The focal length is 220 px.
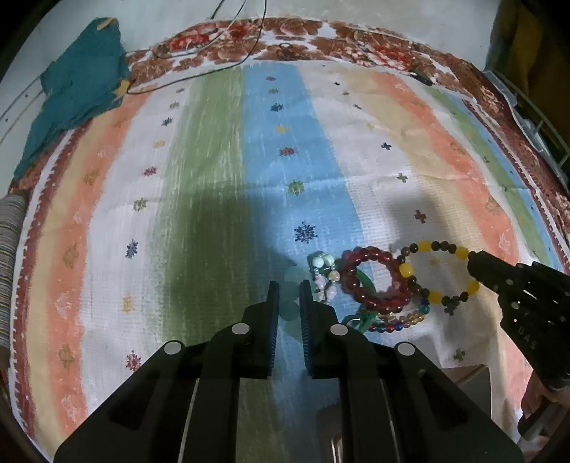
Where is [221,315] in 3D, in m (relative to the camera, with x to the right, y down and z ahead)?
(-0.059, 0.070, 0.176)

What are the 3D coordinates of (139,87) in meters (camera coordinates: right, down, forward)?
(-0.395, -0.391, 0.378)

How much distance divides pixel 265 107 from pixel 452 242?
1.120ft

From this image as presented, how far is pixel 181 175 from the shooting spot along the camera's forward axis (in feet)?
0.802

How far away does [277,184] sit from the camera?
0.803 feet

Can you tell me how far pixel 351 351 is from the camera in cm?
6.4

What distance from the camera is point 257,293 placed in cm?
19.0

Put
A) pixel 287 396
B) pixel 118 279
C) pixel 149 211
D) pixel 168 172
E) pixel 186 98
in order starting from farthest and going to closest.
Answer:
pixel 186 98, pixel 168 172, pixel 149 211, pixel 118 279, pixel 287 396

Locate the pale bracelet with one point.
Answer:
(319, 261)

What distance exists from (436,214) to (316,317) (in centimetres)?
23.8

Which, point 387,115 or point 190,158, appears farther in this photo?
point 387,115

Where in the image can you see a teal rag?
(82, 82)

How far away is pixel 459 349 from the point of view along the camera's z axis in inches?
6.32

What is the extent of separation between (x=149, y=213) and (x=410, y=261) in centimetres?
29.6

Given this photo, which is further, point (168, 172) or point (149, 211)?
point (168, 172)

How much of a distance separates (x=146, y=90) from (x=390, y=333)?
65.4cm

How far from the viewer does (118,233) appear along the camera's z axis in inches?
7.87

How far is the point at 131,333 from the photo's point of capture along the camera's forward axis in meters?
0.155

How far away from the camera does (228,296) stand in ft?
0.607

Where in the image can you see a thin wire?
(224, 68)
